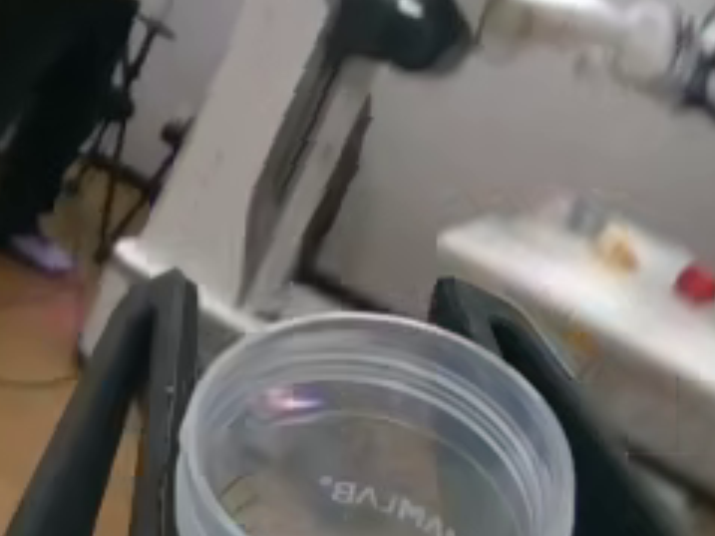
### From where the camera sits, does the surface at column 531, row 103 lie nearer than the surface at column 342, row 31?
no

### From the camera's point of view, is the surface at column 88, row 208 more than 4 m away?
no

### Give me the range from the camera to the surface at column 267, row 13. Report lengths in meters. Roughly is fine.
roughly 2.0 m

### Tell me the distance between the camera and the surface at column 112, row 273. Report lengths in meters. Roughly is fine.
roughly 2.1 m

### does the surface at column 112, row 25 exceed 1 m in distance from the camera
yes

